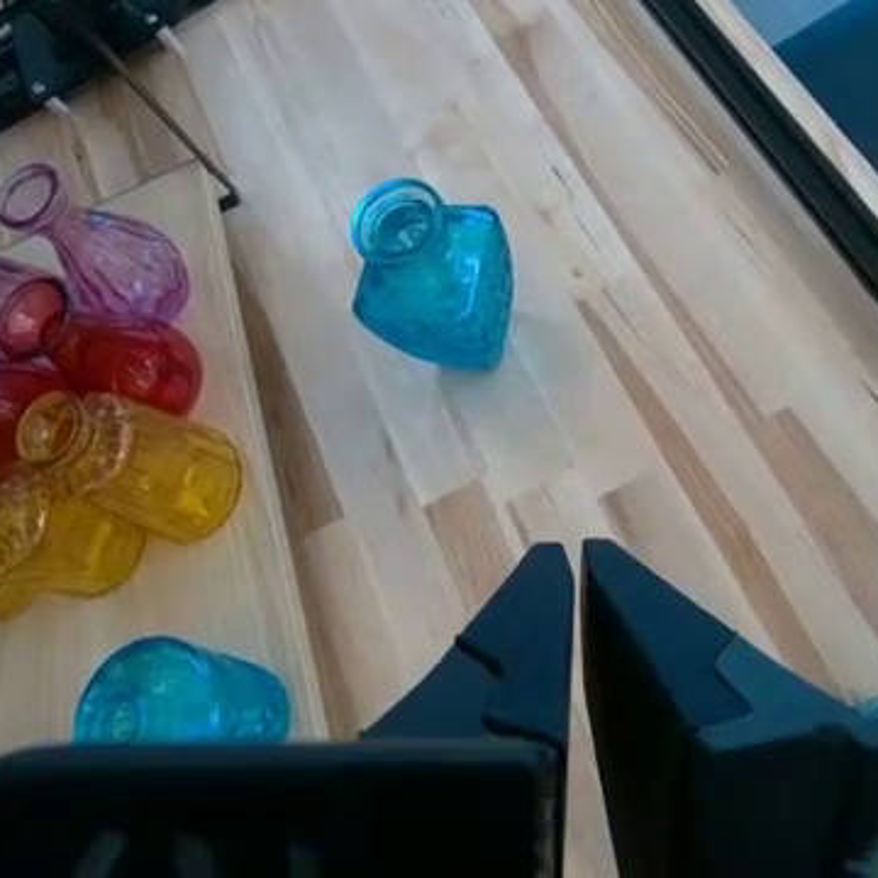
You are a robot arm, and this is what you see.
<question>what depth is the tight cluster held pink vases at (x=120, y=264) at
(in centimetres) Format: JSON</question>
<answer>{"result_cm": 43.9}</answer>
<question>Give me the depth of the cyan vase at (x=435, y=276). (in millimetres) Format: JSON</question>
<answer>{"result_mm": 383}</answer>
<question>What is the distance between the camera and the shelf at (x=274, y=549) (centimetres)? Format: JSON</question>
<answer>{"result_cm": 42.7}</answer>
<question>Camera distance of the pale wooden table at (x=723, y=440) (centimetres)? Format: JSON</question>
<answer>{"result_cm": 42.9}</answer>
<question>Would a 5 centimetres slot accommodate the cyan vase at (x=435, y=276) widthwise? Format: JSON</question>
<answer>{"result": false}</answer>
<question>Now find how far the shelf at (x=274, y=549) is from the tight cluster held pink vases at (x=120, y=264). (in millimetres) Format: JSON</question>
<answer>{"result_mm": 181}</answer>
